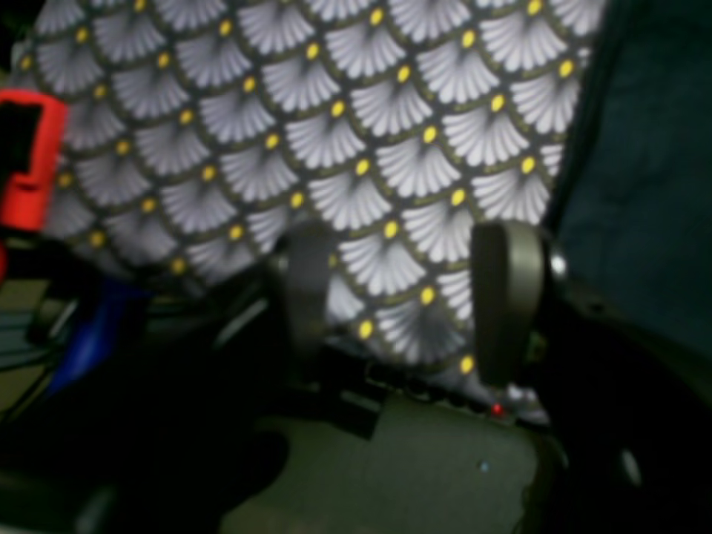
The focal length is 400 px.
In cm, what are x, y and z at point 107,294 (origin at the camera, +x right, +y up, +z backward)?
(-13.9, -1.6, -24.5)

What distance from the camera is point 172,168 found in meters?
0.175

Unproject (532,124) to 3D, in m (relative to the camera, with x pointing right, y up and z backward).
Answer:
(0.067, 0.054, -0.146)

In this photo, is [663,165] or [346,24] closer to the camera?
[663,165]

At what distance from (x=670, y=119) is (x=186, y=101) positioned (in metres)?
0.187

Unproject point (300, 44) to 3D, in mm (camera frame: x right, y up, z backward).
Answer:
(-22, 91, -169)

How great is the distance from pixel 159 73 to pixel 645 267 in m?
0.206

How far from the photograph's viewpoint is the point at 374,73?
161mm

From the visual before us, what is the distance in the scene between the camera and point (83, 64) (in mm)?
191

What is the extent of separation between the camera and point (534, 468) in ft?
2.824

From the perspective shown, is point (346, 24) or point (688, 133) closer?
point (688, 133)

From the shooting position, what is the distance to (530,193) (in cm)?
14.3

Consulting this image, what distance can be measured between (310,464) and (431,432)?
0.301m

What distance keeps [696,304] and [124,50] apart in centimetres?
24.7

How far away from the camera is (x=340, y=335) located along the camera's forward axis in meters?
0.154

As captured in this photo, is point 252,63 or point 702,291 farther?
point 252,63

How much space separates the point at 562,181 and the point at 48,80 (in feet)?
0.733

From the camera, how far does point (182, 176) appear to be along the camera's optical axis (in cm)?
17.4

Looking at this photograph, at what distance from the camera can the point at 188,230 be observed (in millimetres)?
170

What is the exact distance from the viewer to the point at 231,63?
17.5cm

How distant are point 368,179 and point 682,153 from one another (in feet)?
0.369
